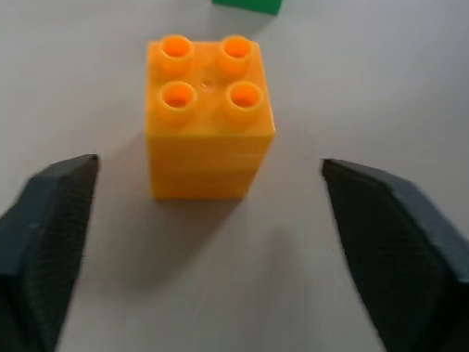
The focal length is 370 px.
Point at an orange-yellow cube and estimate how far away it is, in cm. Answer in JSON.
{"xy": [210, 130], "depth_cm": 8.7}
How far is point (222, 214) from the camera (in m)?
0.11
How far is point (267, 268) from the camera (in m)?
0.10
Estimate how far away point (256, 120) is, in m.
0.09
